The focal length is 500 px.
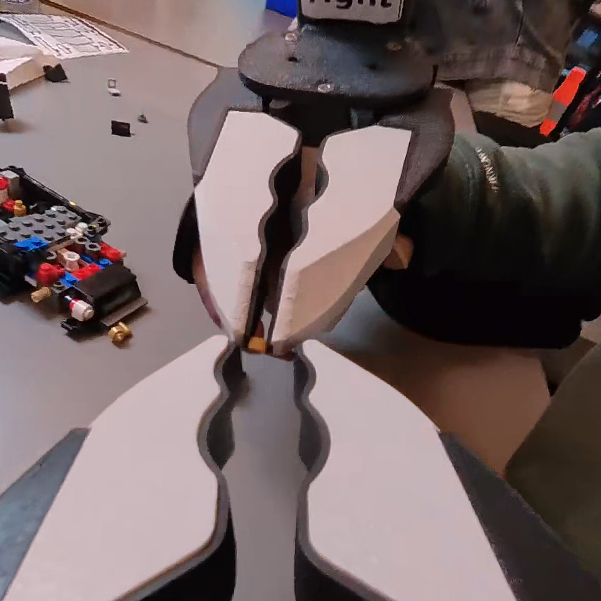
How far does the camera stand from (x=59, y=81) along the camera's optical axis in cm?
49.4

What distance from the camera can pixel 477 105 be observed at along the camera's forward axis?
1.043m

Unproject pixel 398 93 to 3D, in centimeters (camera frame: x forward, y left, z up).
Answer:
(19.0, -3.3, 6.8)

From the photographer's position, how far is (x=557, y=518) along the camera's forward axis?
0.219m

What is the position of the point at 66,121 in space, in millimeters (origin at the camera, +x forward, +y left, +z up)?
(436, 197, 142)

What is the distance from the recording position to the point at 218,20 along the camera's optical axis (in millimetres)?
865

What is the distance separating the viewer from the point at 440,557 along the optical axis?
0.218ft

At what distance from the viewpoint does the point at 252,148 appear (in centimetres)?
17.3

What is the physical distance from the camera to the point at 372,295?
371mm

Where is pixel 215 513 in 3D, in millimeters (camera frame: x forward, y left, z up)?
(71, 13, -33)

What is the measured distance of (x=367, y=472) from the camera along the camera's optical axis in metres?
0.082

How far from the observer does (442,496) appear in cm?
7.8

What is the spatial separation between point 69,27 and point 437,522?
0.687 m
